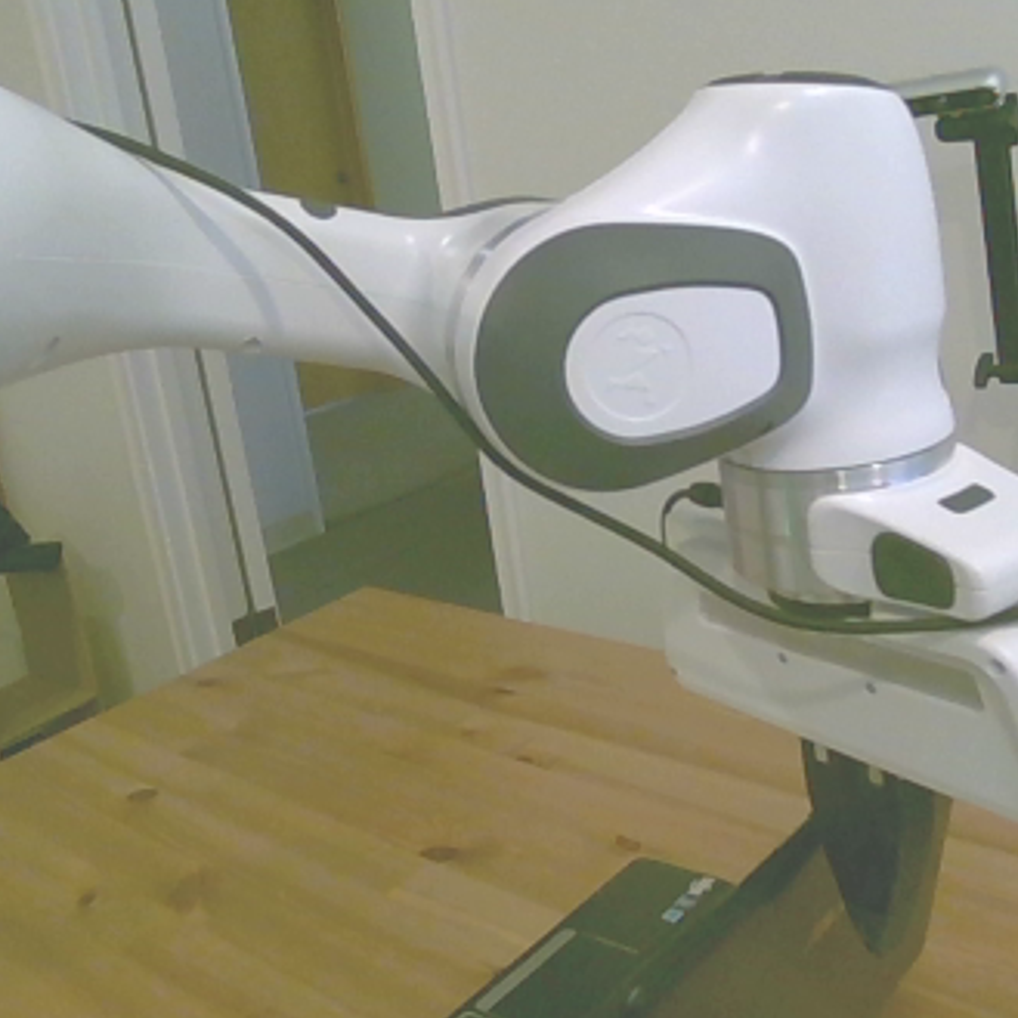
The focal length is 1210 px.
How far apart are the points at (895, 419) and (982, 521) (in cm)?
4.3
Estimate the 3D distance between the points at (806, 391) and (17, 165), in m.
0.248
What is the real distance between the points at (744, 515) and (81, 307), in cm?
23.4
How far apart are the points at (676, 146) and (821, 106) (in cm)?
4.7
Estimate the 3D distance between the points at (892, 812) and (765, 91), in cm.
27.0
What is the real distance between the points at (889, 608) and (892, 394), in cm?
7.2
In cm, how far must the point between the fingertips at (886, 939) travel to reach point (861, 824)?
6.1
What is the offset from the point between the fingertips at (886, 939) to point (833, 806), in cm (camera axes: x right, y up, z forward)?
-2.4, 5.8, -1.2
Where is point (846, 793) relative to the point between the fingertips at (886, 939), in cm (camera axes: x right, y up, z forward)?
-2.1, 6.6, -2.0
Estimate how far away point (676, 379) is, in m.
0.370
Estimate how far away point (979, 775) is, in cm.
41.0
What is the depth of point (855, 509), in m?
0.403
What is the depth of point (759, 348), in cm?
37.5
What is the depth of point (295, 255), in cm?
45.4
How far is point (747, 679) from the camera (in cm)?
49.9
